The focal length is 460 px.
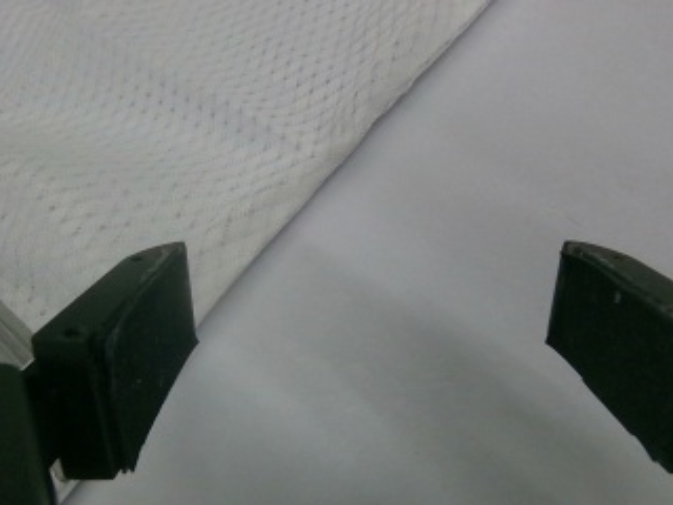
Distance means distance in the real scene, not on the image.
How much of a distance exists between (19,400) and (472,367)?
0.372ft

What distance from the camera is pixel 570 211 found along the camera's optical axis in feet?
0.511

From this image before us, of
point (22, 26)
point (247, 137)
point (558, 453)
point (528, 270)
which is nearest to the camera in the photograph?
point (558, 453)

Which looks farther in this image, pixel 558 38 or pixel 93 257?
pixel 558 38

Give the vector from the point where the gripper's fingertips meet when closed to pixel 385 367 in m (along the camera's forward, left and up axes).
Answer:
(0.028, -0.004, -0.029)

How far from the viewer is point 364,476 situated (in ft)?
0.418

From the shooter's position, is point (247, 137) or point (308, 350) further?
point (247, 137)

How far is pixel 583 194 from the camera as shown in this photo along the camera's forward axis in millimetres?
158

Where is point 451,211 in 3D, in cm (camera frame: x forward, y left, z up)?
(16.1, -4.1, 1.4)

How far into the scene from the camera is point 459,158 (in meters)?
0.169

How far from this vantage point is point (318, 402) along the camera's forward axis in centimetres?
13.7

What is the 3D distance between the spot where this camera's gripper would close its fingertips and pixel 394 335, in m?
0.038

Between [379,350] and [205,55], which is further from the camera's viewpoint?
[205,55]

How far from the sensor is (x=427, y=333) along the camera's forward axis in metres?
0.143

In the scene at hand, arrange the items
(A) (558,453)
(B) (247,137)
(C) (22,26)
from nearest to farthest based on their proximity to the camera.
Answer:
(A) (558,453), (B) (247,137), (C) (22,26)

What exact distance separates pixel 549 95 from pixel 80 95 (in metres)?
0.188

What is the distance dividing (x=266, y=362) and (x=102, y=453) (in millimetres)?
76

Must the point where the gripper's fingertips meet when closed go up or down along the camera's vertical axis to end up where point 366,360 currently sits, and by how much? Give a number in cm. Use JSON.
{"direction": "down", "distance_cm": 2.7}

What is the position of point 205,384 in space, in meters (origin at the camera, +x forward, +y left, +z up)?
(0.143, 0.041, -0.041)

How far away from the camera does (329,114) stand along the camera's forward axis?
177 mm

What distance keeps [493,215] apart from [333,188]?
0.189 ft

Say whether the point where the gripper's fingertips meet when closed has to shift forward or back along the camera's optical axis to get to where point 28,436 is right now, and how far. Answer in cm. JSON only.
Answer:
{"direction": "back", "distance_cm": 5.6}

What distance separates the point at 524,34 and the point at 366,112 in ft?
0.250

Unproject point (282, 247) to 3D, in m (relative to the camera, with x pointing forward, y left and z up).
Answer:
(0.161, 0.019, 0.002)

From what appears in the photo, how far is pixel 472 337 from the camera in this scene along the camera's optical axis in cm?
14.1

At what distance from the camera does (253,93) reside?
0.184m

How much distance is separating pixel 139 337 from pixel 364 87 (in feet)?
0.454
